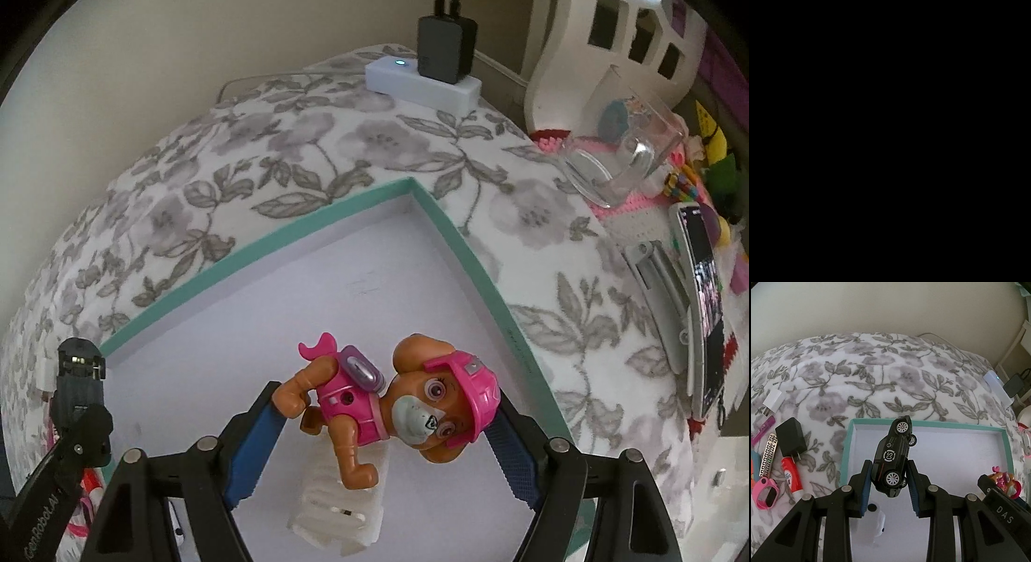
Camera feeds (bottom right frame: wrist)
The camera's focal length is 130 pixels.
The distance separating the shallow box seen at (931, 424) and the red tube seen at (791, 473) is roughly 0.217 m.
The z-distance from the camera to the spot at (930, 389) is 0.253 m.
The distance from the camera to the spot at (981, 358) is 0.374 m.
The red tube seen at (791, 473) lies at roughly 0.137 m from the camera.
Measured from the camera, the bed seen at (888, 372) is 0.259 m away.
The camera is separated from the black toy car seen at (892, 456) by 0.104 m.
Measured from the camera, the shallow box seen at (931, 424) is 0.189 m away.
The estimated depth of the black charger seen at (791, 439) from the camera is 0.153 m.
